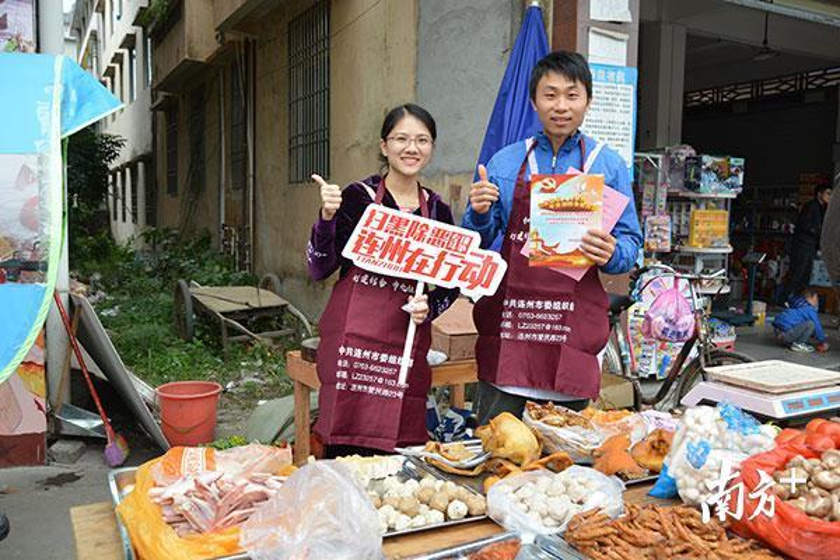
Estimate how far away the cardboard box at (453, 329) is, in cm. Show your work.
Endpoints: (460, 297), (460, 360)
Actual size ≈ 34.4 cm
Size in pixels = 360 - 297 = 63 px
Focal length ≈ 700 px
Distance from the camera = focal length * actual size / size in pixels = 700 * 34.4 / 63 = 382.2 cm
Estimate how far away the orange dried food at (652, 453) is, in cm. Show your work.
Endpoints: (663, 428), (645, 469)
Actual size ≈ 13.5 cm
Size in pixels = sqrt((663 - 645)^2 + (469 - 428)^2) = 45 px
Distance from the camera = focal length * actual size / size in pixels = 700 * 13.5 / 45 = 210.0 cm
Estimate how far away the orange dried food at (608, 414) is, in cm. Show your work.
Endpoints: (580, 412), (629, 415)
Actual size ≈ 16.6 cm
Size in pixels = sqrt((629 - 580)^2 + (415 - 412)^2) = 49 px
Distance from the camera = focal length * actual size / size in pixels = 700 * 16.6 / 49 = 237.1 cm
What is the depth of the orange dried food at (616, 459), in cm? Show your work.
Endpoints: (595, 468), (644, 468)
Actual size ≈ 14.5 cm
Size in pixels = 644 - 595 = 49 px
Distance from the camera = focal length * actual size / size in pixels = 700 * 14.5 / 49 = 207.1 cm
